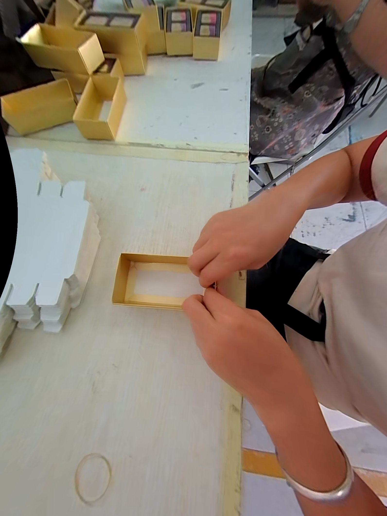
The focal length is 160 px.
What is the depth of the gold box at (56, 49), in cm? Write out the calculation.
Edge pixels: (19, 41), (104, 54)
Real size ≈ 15.3 cm
Apparent size = √((104 − 19)² + (54 − 41)²) = 86 px
Depth = focal length × real size ÷ apparent size = 160 × 15.3 ÷ 86 = 28.5 cm
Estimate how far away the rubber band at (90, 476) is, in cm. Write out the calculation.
Edge pixels: (91, 453), (91, 505)
Real size ≈ 5.0 cm
Apparent size = 505 − 453 = 52 px
Depth = focal length × real size ÷ apparent size = 160 × 5.0 ÷ 52 = 15.4 cm
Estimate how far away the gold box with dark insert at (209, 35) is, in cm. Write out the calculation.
Edge pixels: (208, 10), (204, 60)
Real size ≈ 11.2 cm
Apparent size = √((208 − 204)² + (60 − 10)²) = 50 px
Depth = focal length × real size ÷ apparent size = 160 × 11.2 ÷ 50 = 35.8 cm
